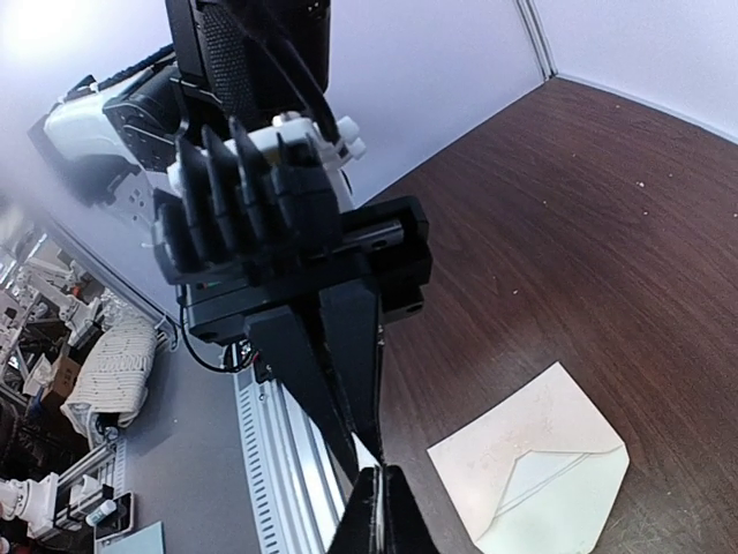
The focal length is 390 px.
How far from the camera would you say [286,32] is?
4.74 inches

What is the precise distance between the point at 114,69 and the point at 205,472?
0.649 metres

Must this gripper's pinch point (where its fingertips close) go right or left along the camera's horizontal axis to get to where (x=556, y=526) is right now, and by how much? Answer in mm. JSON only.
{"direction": "right", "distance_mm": 153}

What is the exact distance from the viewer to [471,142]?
68.2cm

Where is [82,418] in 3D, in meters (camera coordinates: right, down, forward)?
(-0.645, 0.318, 0.656)

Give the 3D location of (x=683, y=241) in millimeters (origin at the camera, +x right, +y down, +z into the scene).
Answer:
(356, -38, 354)

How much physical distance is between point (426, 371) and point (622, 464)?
0.239 meters

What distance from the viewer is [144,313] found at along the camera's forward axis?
0.744 metres

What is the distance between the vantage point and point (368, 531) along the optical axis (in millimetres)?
63

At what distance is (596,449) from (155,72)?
0.444 metres

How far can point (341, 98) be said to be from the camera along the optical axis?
2.137 feet

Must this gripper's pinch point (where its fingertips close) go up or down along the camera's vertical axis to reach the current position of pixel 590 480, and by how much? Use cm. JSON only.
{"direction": "down", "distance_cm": 12.4}

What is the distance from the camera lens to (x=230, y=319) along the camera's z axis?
13.2 cm

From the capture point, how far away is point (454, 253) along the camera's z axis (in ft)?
1.741

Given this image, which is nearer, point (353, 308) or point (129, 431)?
point (353, 308)

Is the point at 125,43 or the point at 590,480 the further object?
the point at 125,43

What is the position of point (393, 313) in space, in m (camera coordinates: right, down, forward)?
(0.009, 0.018, 0.179)

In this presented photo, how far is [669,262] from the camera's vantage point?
35.1cm

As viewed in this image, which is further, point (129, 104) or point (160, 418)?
point (160, 418)

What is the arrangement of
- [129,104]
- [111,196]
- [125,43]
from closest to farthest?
1. [129,104]
2. [111,196]
3. [125,43]

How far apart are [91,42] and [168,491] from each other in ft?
2.407

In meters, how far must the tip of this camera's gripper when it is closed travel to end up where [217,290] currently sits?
0.087

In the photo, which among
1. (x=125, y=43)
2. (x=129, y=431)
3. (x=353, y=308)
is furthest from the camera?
(x=129, y=431)

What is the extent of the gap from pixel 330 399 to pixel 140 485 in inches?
26.20

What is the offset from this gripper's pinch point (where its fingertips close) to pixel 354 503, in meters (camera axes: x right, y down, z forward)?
(-0.006, -0.006, -0.019)

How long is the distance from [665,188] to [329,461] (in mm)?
545

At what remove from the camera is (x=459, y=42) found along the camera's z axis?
2.163 ft
